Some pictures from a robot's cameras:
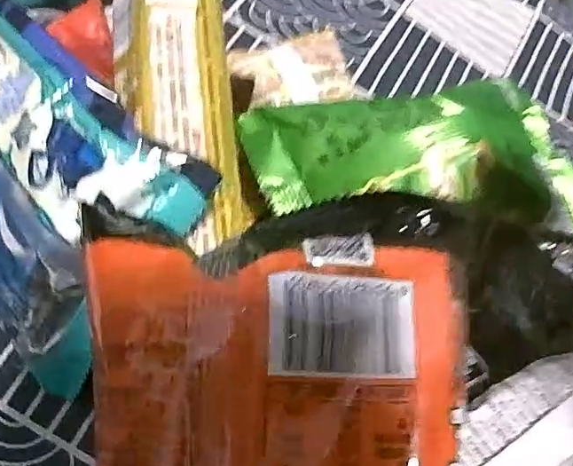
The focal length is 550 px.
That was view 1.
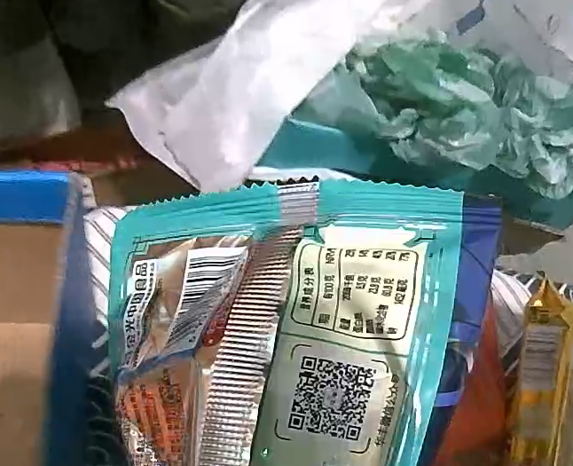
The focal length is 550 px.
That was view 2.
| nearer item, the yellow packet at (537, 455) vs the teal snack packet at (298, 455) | the teal snack packet |
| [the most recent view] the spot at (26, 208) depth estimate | 184 millimeters |
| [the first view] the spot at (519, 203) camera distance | 190 millimeters |
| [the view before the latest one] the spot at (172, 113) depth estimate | 168 millimeters |
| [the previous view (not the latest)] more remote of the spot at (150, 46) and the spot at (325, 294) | the spot at (150, 46) |
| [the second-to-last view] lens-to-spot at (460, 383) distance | 114 millimeters |
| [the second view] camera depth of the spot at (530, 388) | 241 millimeters |
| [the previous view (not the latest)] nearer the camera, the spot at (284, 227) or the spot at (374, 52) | the spot at (284, 227) |
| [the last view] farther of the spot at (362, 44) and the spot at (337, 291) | the spot at (362, 44) |
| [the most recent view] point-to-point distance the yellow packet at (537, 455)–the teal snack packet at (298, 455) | 189 millimeters |
